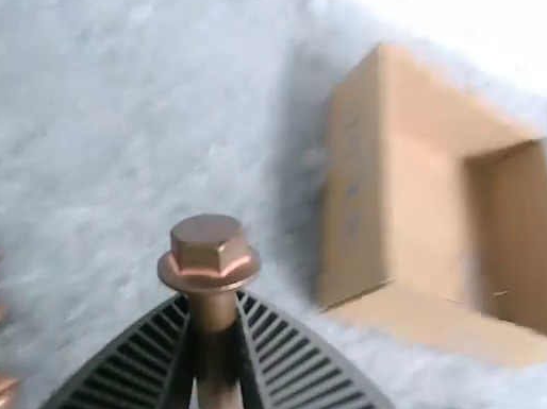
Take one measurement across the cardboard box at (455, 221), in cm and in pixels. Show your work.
True span: about 16.1 cm
Endpoints: (449, 349), (463, 90)
Span in the image = sqrt((463 - 449)^2 + (349 - 90)^2) = 259 px
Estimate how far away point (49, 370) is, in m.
0.17
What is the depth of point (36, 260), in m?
0.19
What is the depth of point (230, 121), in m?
0.27
